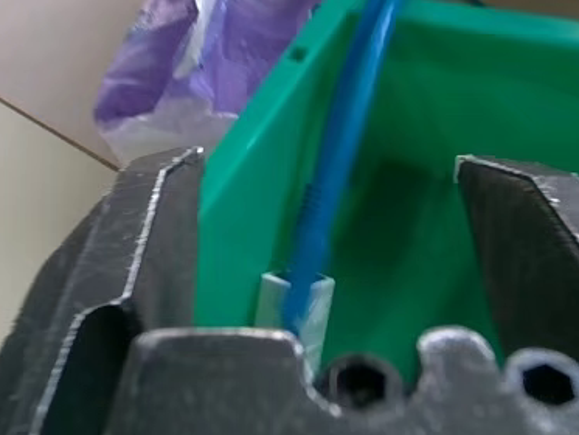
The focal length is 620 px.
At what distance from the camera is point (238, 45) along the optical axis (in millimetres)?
247

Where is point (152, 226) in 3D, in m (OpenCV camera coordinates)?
(-0.016, 0.001, 0.074)

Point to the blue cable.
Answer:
(350, 98)

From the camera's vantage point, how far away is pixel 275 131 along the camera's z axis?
18.3 centimetres

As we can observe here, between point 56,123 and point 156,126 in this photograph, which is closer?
point 156,126

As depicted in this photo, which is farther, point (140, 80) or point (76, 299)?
point (140, 80)

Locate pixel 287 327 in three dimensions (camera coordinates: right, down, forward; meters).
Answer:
(0.000, 0.031, 0.181)

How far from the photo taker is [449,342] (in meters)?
0.064

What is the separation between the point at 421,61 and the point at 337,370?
156 millimetres

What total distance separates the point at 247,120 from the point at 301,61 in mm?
29

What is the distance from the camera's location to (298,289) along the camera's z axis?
0.177 metres

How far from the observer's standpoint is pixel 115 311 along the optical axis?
0.209 feet

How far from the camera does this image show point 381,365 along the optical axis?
0.063m

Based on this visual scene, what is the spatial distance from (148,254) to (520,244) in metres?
0.048

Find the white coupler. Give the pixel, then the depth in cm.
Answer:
[297,294], 17.7 cm

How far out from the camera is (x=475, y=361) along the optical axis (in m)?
0.062

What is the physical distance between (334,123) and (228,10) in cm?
9.9

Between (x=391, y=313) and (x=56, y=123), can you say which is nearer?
(x=391, y=313)

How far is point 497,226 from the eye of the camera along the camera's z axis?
92mm
